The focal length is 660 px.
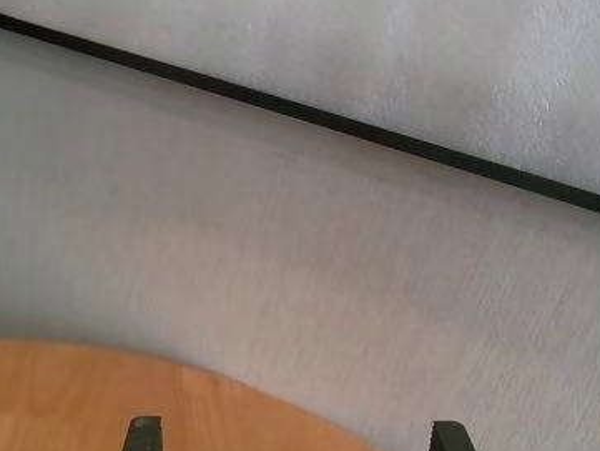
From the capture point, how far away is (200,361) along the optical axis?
58.6 cm

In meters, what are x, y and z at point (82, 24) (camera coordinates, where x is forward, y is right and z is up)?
(0.516, -0.173, 0.159)

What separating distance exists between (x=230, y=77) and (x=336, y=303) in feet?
0.650

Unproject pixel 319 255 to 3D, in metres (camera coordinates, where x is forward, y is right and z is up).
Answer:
(0.535, 0.015, -0.025)

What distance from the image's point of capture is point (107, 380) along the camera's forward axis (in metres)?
0.520

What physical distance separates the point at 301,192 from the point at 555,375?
0.782 ft

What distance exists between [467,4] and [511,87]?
62 mm

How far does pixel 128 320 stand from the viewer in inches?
23.55

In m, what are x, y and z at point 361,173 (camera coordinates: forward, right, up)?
(0.513, 0.046, 0.039)

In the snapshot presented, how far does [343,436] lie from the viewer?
1.769ft

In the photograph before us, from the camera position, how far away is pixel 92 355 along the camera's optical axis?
55.0 cm

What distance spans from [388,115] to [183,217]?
0.196 metres

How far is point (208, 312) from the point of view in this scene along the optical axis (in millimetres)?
573

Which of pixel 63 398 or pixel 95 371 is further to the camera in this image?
pixel 95 371

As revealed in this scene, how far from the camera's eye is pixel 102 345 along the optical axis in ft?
2.008

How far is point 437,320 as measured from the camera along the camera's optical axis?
1.702 feet

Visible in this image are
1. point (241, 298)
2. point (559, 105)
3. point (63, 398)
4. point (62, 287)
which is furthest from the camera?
point (62, 287)

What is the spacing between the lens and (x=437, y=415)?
1.751 feet

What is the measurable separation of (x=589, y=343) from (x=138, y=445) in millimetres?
424

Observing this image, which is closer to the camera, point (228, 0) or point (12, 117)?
point (228, 0)

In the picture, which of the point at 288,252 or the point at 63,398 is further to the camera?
the point at 288,252

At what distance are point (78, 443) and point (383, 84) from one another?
329mm

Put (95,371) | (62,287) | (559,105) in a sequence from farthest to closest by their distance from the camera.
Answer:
(62,287), (95,371), (559,105)
